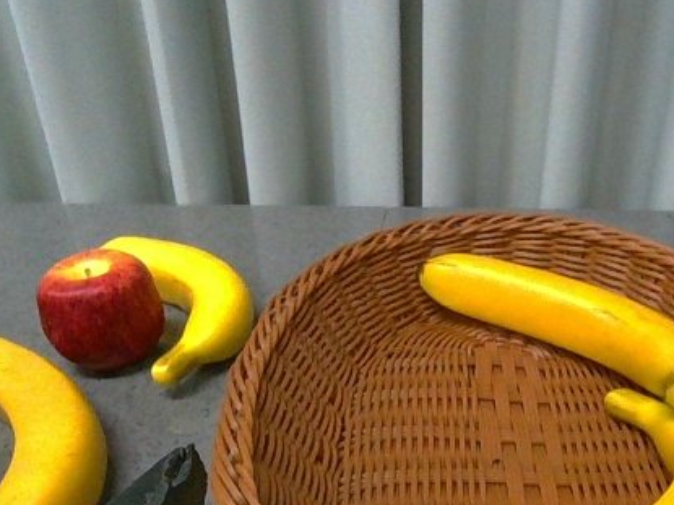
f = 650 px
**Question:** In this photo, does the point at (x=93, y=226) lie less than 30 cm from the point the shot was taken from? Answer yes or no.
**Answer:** No

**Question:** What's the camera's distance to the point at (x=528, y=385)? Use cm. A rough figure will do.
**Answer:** Its depth is about 34 cm.

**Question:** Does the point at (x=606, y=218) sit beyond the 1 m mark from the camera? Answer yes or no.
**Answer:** No

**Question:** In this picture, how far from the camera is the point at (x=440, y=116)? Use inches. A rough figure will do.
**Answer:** 24 in.

